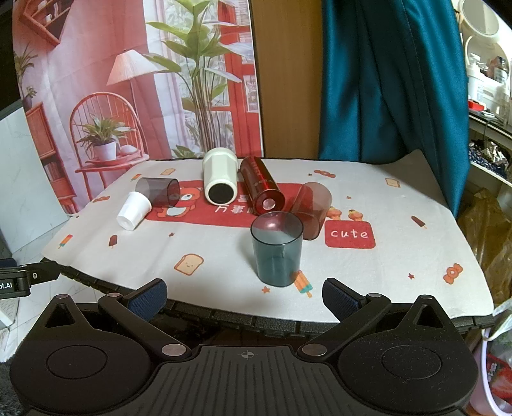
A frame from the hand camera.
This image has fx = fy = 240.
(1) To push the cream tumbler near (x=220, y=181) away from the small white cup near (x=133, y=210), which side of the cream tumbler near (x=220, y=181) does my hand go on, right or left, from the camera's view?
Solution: Left
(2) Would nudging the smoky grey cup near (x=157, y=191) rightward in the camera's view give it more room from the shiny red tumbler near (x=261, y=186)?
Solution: No
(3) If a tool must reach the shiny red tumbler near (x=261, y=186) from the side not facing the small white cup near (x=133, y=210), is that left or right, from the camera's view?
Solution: Right
